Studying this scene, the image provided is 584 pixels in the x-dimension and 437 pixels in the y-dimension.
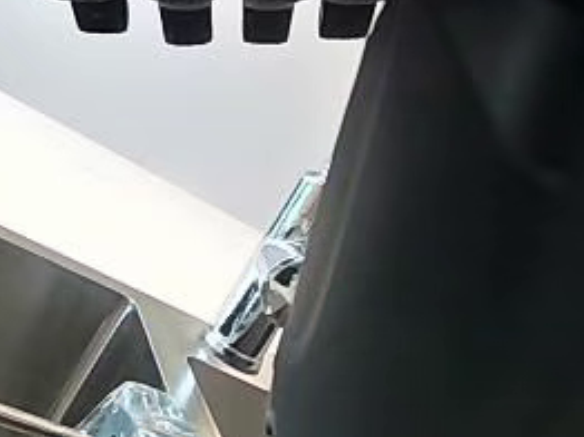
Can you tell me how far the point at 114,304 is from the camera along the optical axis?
1.361ft

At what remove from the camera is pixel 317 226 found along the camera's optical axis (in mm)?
76

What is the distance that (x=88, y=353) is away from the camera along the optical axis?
15.91 inches

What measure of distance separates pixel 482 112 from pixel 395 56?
11 mm

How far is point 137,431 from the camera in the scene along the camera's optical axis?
29.9cm

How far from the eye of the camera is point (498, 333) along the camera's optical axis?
0.187 ft

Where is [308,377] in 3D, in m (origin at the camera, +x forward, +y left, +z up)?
(0.072, -0.002, -0.016)

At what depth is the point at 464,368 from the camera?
5.9cm

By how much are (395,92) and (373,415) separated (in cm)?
3.0

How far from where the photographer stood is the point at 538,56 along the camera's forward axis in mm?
48

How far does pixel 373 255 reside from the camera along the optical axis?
62 mm

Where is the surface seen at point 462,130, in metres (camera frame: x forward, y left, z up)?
(0.053, -0.013, 0.007)

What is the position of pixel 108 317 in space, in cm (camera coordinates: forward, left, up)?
(41.2, 11.5, -6.1)

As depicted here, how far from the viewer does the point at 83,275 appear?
40.6cm
